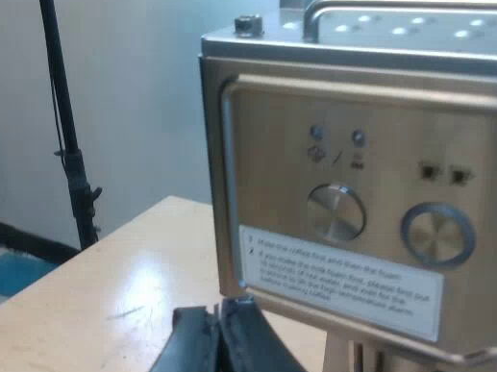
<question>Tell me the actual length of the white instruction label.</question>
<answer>About 2.7 inches.</answer>
